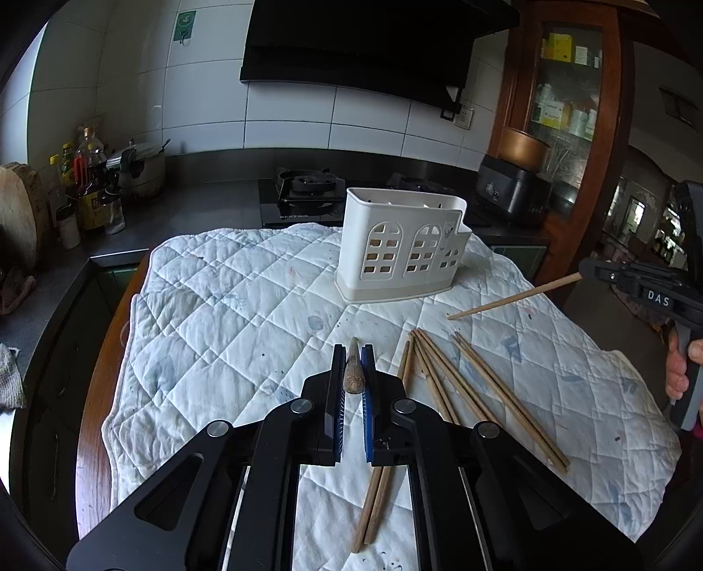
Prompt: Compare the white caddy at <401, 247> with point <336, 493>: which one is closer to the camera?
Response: point <336, 493>

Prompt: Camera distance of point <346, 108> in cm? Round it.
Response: 91 cm

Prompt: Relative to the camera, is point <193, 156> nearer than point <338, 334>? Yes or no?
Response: no

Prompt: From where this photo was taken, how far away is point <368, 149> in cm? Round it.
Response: 105 cm

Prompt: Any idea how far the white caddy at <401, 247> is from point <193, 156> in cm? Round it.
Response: 89 cm

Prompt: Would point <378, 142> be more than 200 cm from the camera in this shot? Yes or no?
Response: no

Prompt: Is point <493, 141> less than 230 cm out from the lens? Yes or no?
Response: yes

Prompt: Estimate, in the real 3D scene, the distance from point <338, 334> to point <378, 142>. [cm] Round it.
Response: 98 cm

